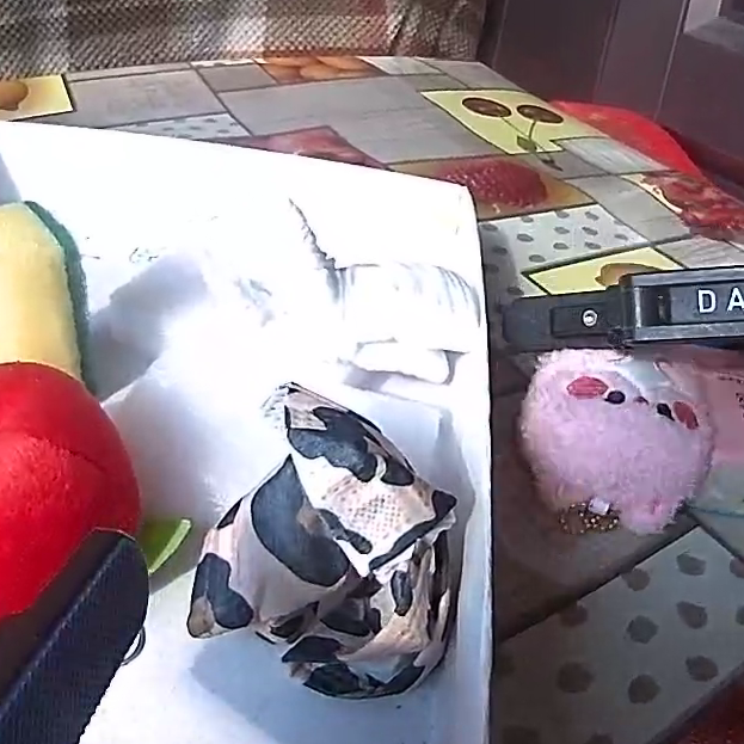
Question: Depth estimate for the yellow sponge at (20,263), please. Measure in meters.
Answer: 0.184 meters

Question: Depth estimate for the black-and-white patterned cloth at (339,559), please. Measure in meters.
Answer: 0.148 meters

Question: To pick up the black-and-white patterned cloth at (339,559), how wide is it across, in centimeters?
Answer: 5.2 centimeters

